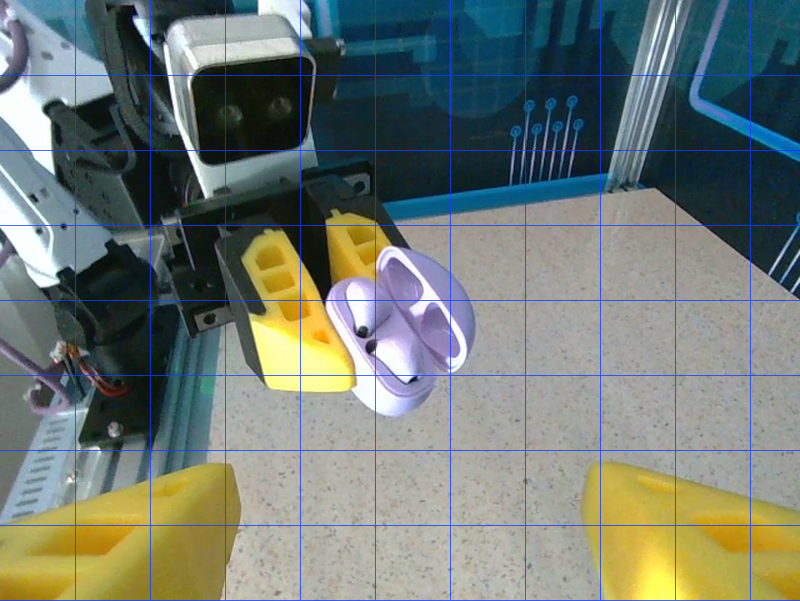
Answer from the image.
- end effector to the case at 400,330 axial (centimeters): 7.1
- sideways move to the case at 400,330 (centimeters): left by 0.2
